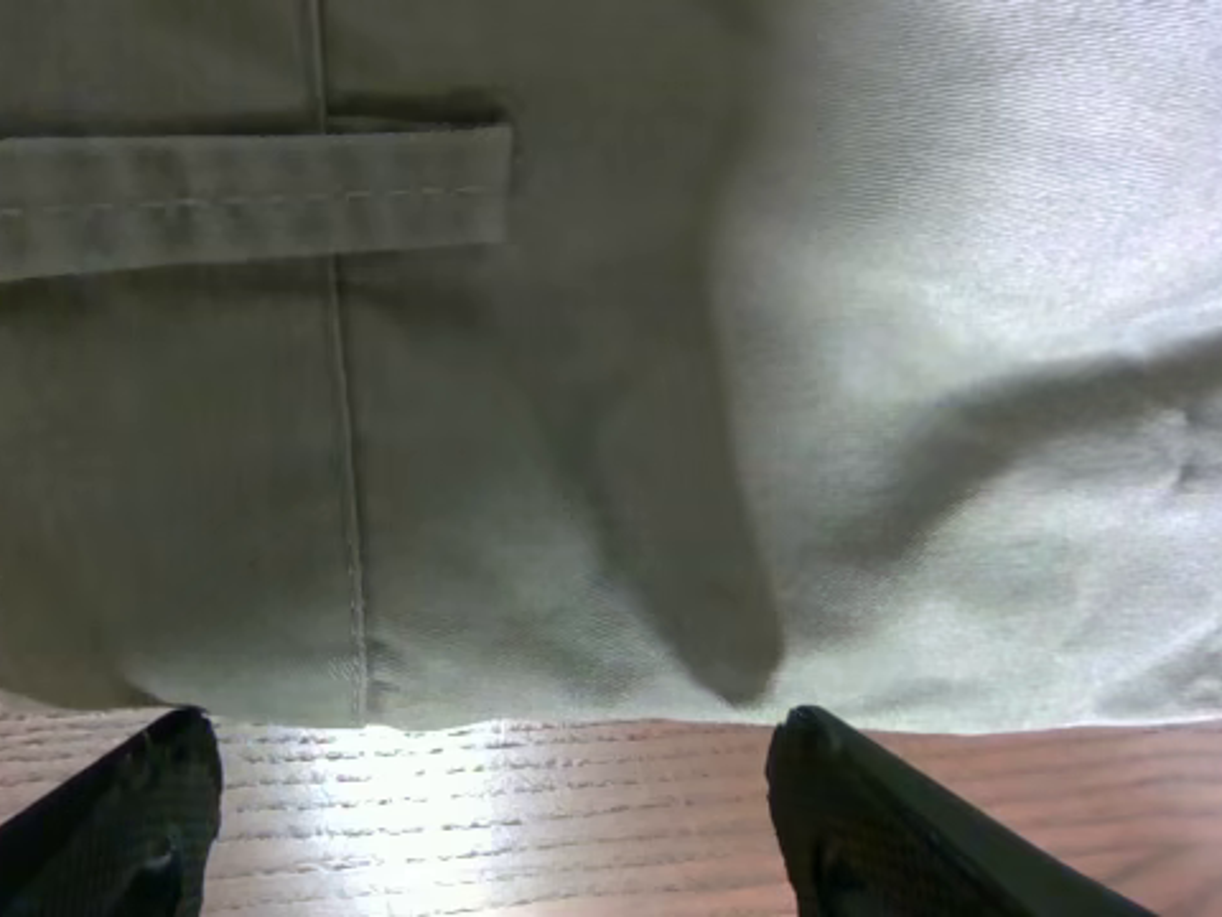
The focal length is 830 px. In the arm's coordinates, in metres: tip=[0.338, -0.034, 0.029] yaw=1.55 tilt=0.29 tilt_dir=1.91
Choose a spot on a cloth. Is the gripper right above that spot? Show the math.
Cloth: pixel (408, 472)
Spot straight below the gripper: (431, 610)
Gap right in the image ≈ -0.003 m
Gap up in the image ≈ 0.022 m
Image right, in the arm's axes = (cos(yaw), sin(yaw)) = (cos(1.55), sin(1.55)) = (0.021, 1.000)
Image up, in the arm's axes = (-sin(yaw), cos(yaw)) = (-1.000, 0.021)
Move = gap right × image right + gap up × image up = -0.003 × (0.021, 1.000) + 0.022 × (-1.000, 0.021) = (-0.022, -0.003) m
New position = tip + move = (0.338, -0.034) + (-0.022, -0.003) = (0.316, -0.037) m
Distance to move = √((-0.022)² + (-0.003)²) = 0.022 m
Lined up (within 0.02 m)? 0.022 ≥ 0.02, so no
